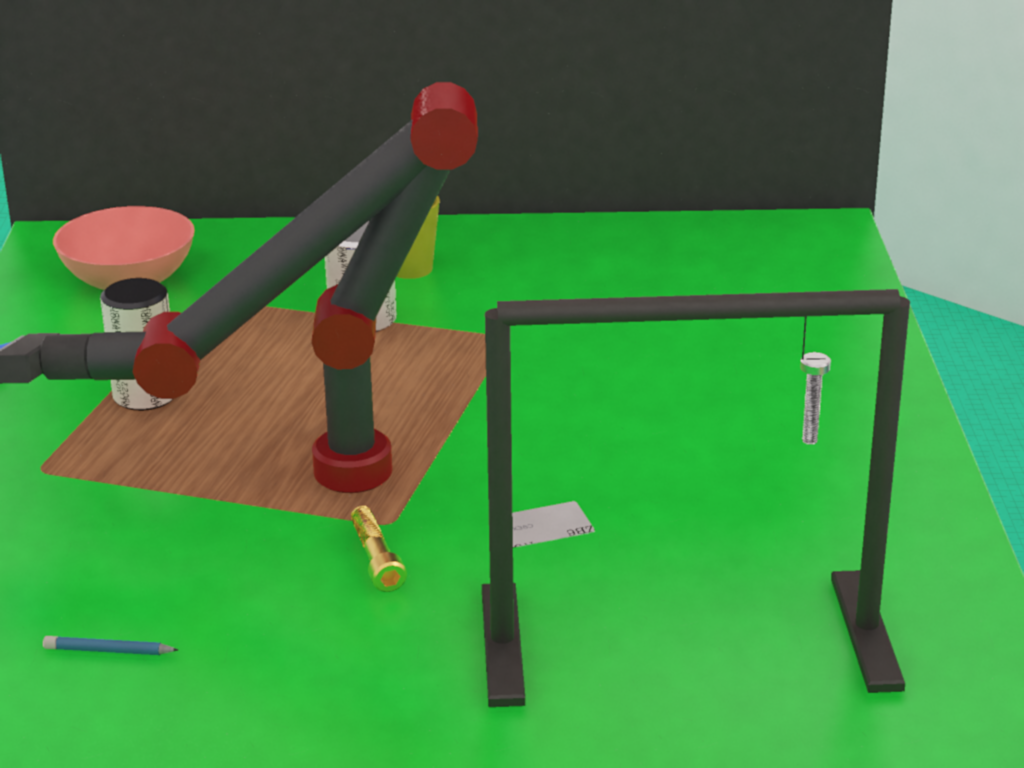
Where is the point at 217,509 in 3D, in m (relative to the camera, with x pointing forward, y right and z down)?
(1.854, -0.275, 0.117)

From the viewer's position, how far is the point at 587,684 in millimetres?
1618

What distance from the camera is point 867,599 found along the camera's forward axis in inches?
64.72

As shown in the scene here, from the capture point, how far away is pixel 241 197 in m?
2.438

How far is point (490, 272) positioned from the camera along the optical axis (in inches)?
90.10

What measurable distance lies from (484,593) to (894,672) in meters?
0.353

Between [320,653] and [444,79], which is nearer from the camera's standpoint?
[320,653]

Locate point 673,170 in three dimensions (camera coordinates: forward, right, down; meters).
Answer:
(2.429, 0.198, -0.261)

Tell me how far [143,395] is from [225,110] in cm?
51.0

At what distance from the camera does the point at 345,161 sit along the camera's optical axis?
2416mm

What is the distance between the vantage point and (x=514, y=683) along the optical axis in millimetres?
1600

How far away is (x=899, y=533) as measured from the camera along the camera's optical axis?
5.927ft

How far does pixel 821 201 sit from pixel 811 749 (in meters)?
1.052

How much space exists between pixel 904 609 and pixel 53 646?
72.2cm

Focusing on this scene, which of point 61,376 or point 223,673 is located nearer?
point 223,673

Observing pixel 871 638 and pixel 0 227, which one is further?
pixel 0 227

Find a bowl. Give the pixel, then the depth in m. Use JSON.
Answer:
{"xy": [124, 244], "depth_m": 2.323}

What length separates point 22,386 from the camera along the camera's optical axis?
2064mm

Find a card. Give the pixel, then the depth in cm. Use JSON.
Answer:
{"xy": [549, 524], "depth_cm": 182.4}
